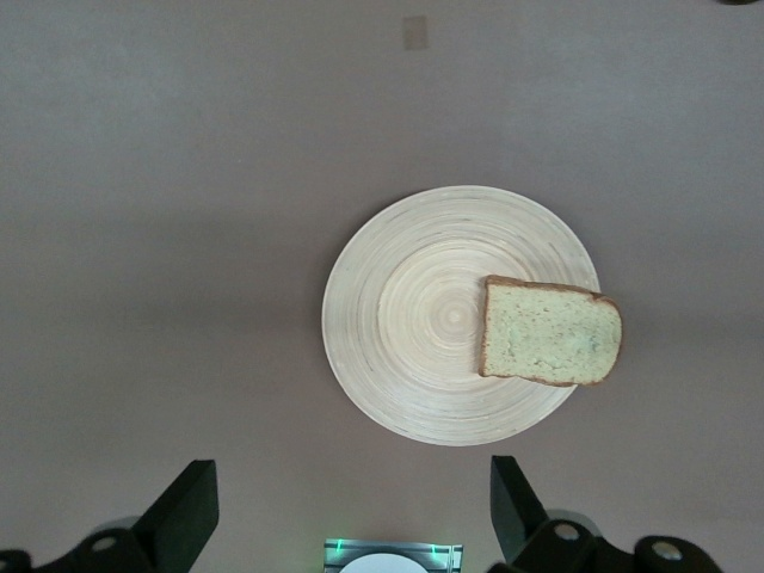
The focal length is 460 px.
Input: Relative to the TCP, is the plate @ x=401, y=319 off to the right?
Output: yes
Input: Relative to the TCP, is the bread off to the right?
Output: yes
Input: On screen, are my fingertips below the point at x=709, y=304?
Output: yes
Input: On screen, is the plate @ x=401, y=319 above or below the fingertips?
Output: above
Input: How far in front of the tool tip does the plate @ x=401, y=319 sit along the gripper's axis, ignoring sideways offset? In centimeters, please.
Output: 37.0
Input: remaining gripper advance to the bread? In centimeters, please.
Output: 32.8
